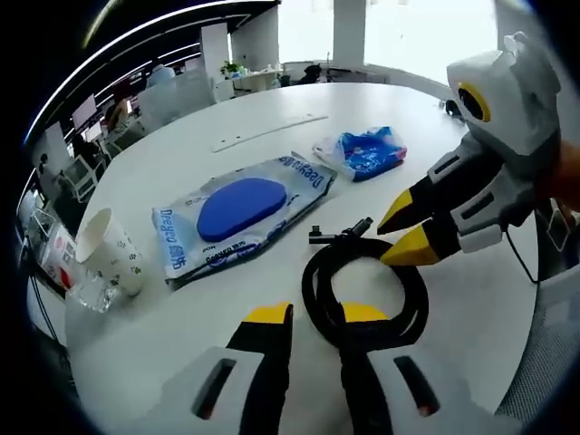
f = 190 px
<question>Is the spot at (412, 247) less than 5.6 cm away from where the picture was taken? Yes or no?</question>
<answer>No</answer>
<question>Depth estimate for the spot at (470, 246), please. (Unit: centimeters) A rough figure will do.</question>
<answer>8 cm</answer>
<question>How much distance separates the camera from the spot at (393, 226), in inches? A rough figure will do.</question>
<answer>6 in</answer>
